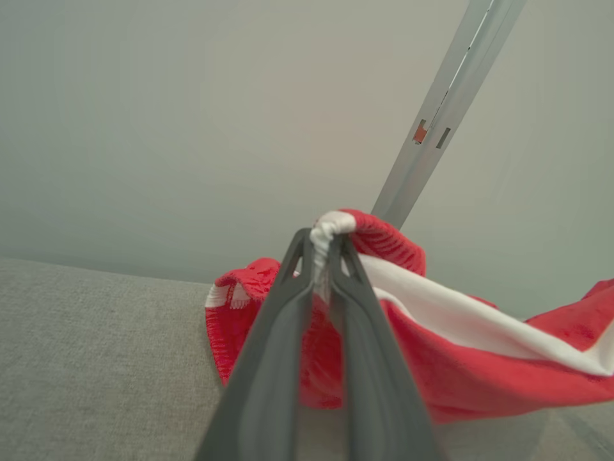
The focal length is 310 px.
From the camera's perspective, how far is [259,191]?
48.9 centimetres

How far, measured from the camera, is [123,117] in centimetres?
40.3

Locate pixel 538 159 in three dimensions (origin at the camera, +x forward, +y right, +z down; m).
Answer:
(0.521, 0.403, -0.123)

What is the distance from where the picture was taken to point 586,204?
23.27 inches

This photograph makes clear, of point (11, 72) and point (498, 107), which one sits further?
point (498, 107)

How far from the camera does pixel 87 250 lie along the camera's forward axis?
1.650ft

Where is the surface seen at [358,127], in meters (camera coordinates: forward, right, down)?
(0.452, 0.077, -0.152)

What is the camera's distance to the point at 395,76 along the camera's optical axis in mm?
419

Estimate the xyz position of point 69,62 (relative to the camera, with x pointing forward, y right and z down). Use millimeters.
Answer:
(360, -287, -203)

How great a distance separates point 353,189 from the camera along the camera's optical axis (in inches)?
20.01

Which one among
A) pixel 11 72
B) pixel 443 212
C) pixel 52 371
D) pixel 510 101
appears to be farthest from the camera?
pixel 443 212

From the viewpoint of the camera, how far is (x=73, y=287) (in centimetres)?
22.0

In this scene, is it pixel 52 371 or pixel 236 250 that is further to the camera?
pixel 236 250

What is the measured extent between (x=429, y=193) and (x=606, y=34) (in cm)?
34.0

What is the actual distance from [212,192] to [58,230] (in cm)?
24.9

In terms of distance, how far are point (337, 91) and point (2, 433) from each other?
440mm

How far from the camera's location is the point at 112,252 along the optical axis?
20.09 inches

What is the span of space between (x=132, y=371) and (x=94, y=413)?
0.028 metres

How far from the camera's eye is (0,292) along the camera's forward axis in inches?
7.75

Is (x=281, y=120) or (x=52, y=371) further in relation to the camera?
(x=281, y=120)

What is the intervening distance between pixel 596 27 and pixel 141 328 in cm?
66.8

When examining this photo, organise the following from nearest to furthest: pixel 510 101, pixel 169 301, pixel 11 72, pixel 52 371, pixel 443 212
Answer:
1. pixel 52 371
2. pixel 169 301
3. pixel 11 72
4. pixel 510 101
5. pixel 443 212

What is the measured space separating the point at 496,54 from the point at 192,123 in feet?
1.426
